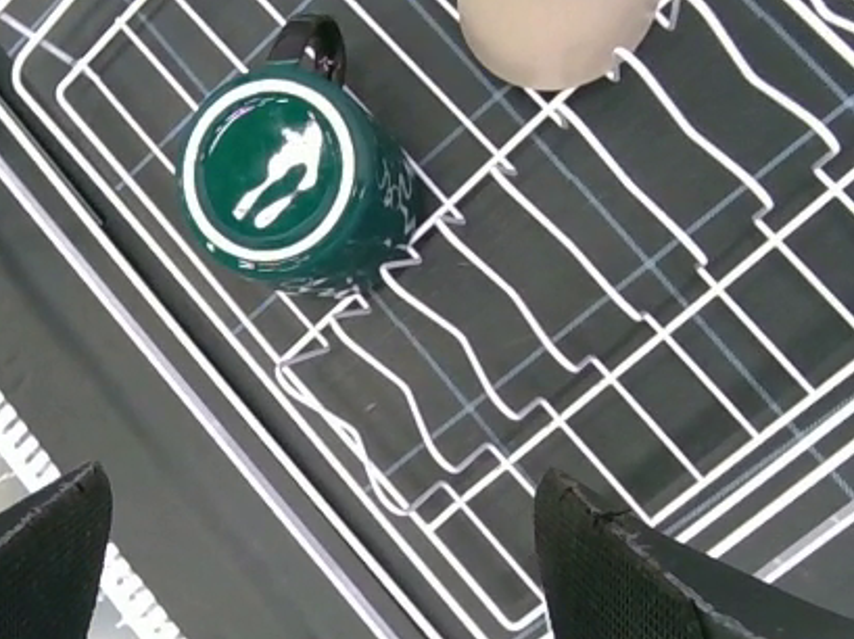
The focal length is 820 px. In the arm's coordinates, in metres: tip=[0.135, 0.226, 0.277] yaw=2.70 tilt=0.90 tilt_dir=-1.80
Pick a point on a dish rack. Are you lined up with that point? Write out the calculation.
Dish rack: pixel (621, 324)
Spot straight below the gripper: (463, 421)
Error right in the picture ≈ 0.074 m
Error up in the picture ≈ 0.047 m
Picture right, in the arm's axes = (cos(yaw), sin(yaw)) = (cos(2.70), sin(2.70)) = (-0.904, 0.427)
Picture up, in the arm's axes = (-sin(yaw), cos(yaw)) = (-0.427, -0.904)
Move = error right × picture right + error up × picture up = 0.074 × (-0.904, 0.427) + 0.047 × (-0.427, -0.904) = (-0.087, -0.011) m
Goal = tip + move = (0.135, 0.226) + (-0.087, -0.011) = (0.048, 0.215) m
Length of the move = √((-0.087)² + (-0.011)²) = 0.088 m
Lined up (within 0.02 m)? 0.088 ≥ 0.02, so no
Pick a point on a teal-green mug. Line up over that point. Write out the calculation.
Teal-green mug: pixel (297, 188)
Spot straight below the gripper: (463, 421)
Error right in the picture ≈ -0.051 m
Error up in the picture ≈ 0.092 m
Picture right, in the arm's axes = (cos(yaw), sin(yaw)) = (cos(2.70), sin(2.70)) = (-0.904, 0.427)
Picture up, in the arm's axes = (-sin(yaw), cos(yaw)) = (-0.427, -0.904)
Move = error right × picture right + error up × picture up = -0.051 × (-0.904, 0.427) + 0.092 × (-0.427, -0.904) = (0.007, -0.105) m
Goal = tip + move = (0.135, 0.226) + (0.007, -0.105) = (0.142, 0.121) m
Length of the move = √(0.007² + (-0.105)²) = 0.105 m
Lined up already (within 0.02 m)? 0.105 ≥ 0.02, so no
